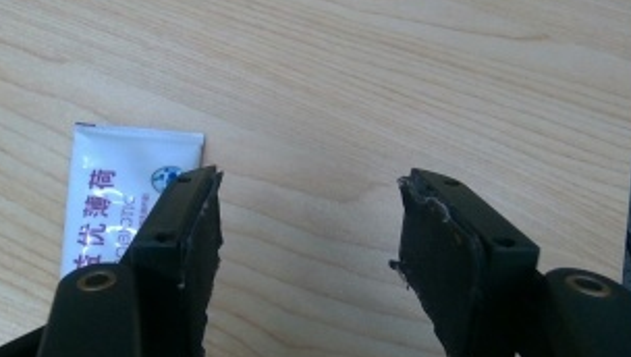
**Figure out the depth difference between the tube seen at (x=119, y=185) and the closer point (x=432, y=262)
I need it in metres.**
0.052 meters

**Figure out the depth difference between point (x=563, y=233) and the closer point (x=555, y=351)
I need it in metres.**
0.111 meters

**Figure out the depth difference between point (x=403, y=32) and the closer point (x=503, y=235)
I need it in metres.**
0.123 meters

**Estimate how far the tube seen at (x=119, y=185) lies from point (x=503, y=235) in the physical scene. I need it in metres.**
0.115 meters

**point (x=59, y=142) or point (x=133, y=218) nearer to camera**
point (x=133, y=218)

